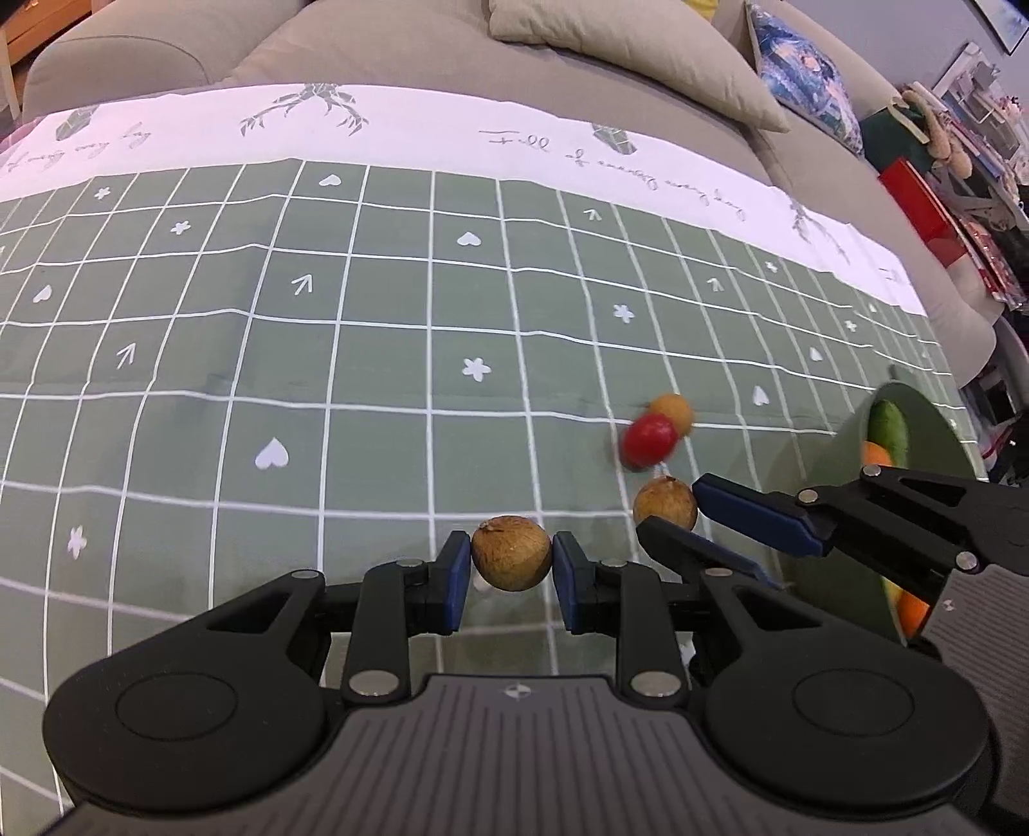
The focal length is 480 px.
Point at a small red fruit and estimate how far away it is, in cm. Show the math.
Location: (651, 436)
Endpoints: (626, 463), (670, 419)
Size in pixels = sqrt((670 - 626)^2 + (463 - 419)^2) = 62 px
Real size: about 3.1 cm
Depth = focal length * real size / size in pixels = 480 * 3.1 / 62 = 24.0 cm
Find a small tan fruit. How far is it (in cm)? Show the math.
Location: (509, 546)
Endpoints: (511, 516), (511, 591)
Size in pixels = 591 - 516 = 75 px
Real size: about 2.4 cm
Depth = focal length * real size / size in pixels = 480 * 2.4 / 75 = 15.4 cm
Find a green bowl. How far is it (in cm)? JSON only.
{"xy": [837, 584], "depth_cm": 18.7}
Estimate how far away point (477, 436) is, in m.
0.223
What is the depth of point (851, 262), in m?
0.472
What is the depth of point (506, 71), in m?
0.422
